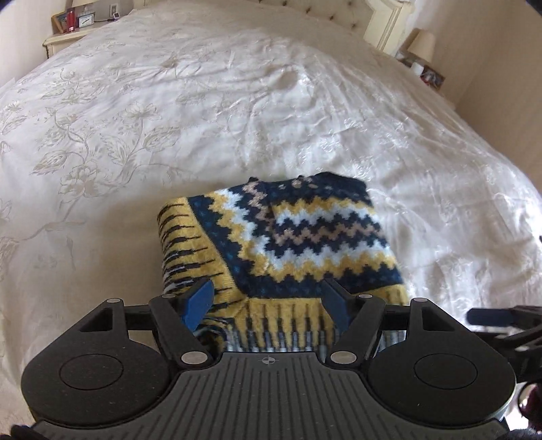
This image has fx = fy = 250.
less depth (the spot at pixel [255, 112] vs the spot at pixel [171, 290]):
spot at pixel [171, 290]
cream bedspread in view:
Y.
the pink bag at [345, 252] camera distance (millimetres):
Not visible.
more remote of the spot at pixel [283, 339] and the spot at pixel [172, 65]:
spot at pixel [172, 65]
